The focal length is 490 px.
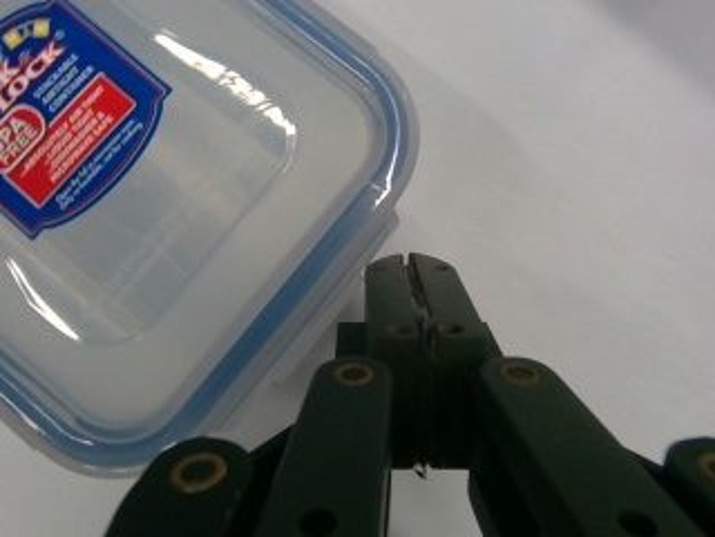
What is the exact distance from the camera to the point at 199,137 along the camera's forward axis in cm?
14.4

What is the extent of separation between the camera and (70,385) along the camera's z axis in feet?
0.405

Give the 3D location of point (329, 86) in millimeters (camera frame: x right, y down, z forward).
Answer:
(-8, -54, 145)

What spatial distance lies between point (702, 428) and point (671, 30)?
0.390ft

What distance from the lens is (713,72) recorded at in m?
0.144

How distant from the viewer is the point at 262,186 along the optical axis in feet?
0.467

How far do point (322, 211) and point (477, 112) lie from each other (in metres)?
0.055

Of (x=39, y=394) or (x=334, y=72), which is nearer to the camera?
(x=39, y=394)

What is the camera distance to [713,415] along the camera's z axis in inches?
5.46

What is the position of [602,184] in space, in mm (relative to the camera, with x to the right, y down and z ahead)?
(72, -25, 142)

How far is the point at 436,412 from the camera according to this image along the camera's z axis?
81 mm

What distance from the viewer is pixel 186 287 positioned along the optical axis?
141 millimetres

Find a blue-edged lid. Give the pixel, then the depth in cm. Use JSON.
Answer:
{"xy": [97, 224], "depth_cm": 13.5}

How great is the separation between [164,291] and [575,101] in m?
0.134

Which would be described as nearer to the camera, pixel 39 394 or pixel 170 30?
pixel 39 394

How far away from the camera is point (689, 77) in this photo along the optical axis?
14.4cm

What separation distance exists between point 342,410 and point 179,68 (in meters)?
0.122
